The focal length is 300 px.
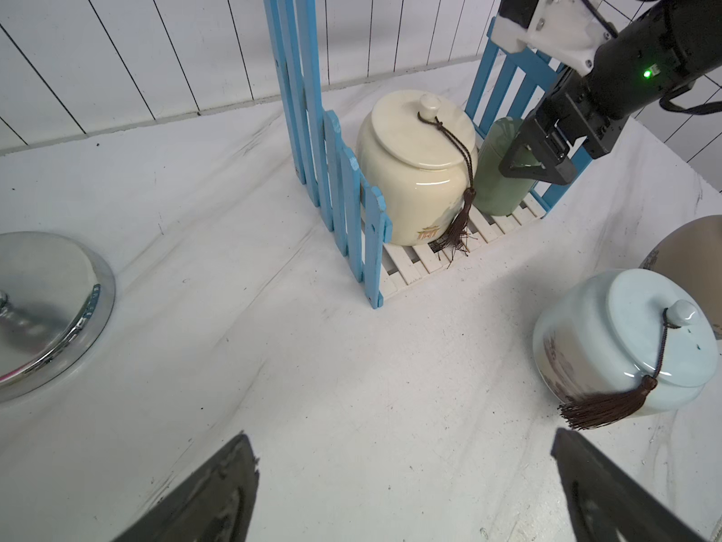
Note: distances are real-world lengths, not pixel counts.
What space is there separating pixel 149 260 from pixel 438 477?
35.1 cm

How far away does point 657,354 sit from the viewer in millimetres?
207

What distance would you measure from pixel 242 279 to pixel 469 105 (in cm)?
39.9

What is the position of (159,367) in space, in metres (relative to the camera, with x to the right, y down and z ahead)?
(-0.179, 0.082, 0.298)

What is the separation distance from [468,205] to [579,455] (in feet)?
0.81

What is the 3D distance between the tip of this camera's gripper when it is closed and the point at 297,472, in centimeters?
21.4

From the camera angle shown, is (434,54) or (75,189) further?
(434,54)

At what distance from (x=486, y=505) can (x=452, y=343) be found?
13.8cm

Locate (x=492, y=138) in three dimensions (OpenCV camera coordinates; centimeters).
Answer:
(14.8, -13.8, 32.3)

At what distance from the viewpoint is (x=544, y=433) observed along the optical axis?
0.29 m

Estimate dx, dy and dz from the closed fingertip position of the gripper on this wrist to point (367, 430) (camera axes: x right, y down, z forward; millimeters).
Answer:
(-4, 88, 189)

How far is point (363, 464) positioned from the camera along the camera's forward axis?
0.27m

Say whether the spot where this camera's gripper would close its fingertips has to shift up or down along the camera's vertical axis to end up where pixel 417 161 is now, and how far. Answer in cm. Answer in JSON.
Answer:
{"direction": "up", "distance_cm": 13.7}

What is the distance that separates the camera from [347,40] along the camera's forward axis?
0.48 m

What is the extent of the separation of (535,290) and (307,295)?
28.0cm

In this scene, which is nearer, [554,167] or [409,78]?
[554,167]

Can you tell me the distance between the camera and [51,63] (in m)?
0.37

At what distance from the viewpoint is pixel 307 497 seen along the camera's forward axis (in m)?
0.26

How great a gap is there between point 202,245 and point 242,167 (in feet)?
0.37

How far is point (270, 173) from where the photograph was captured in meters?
0.41

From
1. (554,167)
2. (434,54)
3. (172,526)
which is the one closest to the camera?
(172,526)

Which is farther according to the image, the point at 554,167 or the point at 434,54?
the point at 434,54

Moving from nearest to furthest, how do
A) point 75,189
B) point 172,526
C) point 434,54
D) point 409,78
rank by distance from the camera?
point 172,526
point 75,189
point 409,78
point 434,54

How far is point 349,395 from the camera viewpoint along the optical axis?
29.5 centimetres

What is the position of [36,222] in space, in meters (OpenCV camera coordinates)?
(-0.327, -0.047, 0.354)

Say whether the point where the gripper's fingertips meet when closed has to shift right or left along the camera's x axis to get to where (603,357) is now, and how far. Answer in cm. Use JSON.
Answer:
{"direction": "right", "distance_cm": 18.7}

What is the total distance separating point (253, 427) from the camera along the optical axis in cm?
28.0
